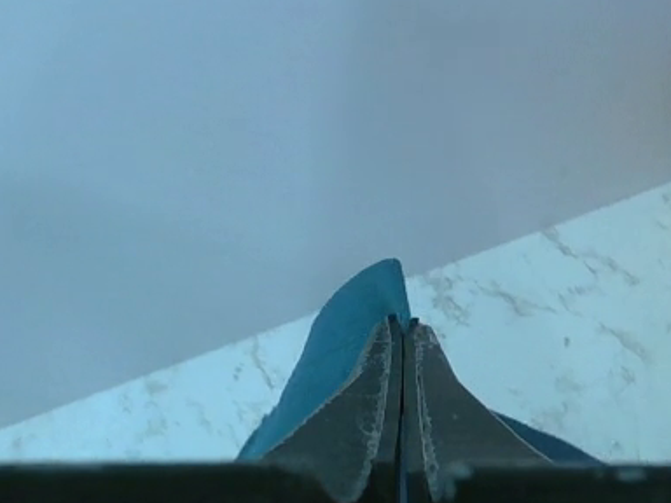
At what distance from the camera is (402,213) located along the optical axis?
0.826 metres

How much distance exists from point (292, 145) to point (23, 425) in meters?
0.639

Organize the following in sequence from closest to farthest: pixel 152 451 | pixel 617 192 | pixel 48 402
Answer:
pixel 617 192, pixel 152 451, pixel 48 402

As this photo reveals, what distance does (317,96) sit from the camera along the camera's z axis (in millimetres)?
709

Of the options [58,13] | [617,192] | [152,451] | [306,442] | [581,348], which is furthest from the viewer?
[152,451]

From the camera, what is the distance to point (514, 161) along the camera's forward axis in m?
0.780

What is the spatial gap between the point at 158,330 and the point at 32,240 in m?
0.205

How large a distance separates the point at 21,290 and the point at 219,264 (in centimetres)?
24.3

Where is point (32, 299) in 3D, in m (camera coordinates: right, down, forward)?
(-0.374, 0.060, 0.893)

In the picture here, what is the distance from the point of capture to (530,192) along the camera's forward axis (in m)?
0.813

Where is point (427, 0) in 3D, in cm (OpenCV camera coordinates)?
(8.8, -23.9, 64.0)

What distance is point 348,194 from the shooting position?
2.630 feet

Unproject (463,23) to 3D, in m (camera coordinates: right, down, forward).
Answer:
(0.127, -0.224, 0.657)

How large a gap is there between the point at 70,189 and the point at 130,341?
26.6 cm

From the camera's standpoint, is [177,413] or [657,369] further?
[177,413]

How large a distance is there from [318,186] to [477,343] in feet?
0.853

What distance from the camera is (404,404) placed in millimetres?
100

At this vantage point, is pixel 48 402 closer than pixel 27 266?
No

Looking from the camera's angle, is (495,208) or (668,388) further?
(495,208)

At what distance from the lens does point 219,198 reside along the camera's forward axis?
79.6cm

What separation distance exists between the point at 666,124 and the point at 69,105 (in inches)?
25.47

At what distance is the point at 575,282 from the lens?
78.0cm

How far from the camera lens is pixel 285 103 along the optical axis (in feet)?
2.339
